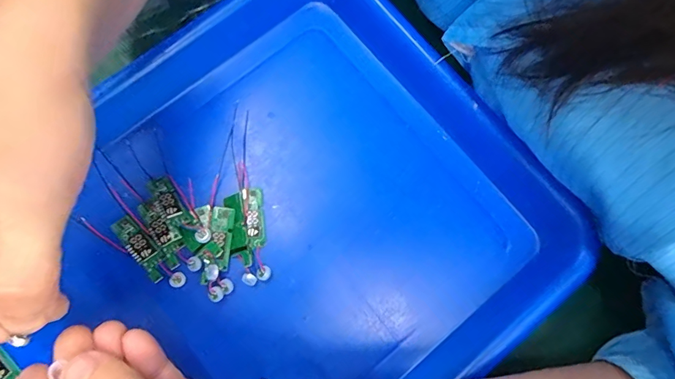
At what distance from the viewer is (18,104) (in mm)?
132

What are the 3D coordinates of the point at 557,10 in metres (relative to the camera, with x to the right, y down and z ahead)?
(0.086, -0.071, 0.165)

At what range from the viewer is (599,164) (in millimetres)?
178

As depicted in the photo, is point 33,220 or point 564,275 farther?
point 564,275

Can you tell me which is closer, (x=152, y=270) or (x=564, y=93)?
(x=564, y=93)

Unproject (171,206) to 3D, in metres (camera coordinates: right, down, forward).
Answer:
(-0.091, 0.009, 0.229)

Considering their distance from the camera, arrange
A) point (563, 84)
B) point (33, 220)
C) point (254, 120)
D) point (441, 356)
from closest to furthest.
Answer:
point (33, 220) → point (563, 84) → point (441, 356) → point (254, 120)

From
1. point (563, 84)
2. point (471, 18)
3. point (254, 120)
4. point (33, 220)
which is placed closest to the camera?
point (33, 220)

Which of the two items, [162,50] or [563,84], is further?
[162,50]

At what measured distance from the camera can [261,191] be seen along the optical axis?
24.5 cm

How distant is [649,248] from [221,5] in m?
0.25

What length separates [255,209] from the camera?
0.787 ft

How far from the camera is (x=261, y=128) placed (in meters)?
0.25

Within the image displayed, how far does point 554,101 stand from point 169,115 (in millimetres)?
209

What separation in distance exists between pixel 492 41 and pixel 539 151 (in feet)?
0.19

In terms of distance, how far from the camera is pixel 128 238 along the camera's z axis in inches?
9.17

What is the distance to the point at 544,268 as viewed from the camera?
229 millimetres

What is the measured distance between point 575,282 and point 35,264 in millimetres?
235

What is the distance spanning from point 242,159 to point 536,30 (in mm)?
166

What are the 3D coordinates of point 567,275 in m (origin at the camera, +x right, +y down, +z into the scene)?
(0.121, 0.045, 0.220)

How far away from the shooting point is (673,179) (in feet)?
0.51

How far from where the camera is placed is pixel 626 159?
0.17m

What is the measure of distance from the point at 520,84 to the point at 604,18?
4.6 cm
